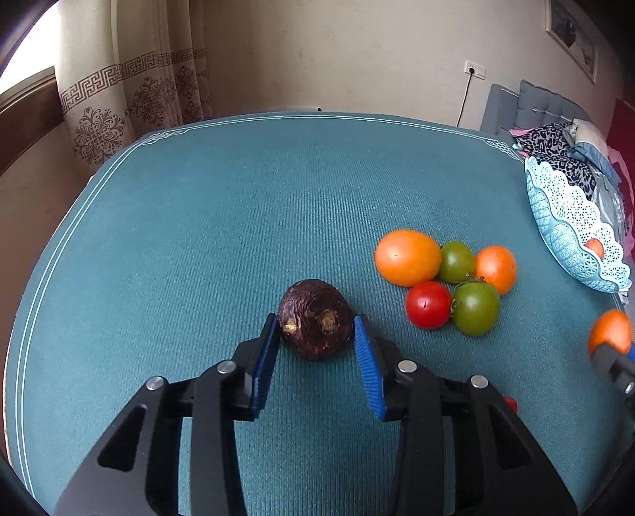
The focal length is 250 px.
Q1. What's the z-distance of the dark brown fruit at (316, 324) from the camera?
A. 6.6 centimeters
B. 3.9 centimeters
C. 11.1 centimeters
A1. C.

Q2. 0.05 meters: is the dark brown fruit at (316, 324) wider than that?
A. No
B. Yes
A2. A.

